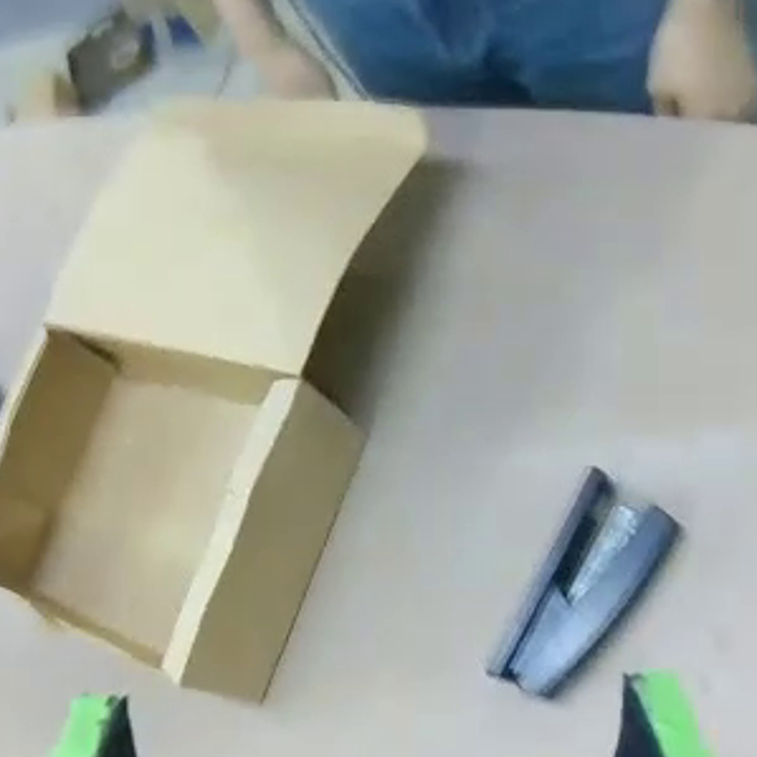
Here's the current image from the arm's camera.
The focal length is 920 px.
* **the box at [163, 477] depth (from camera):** 63.8 centimeters.
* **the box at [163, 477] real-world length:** 39.4 centimeters.
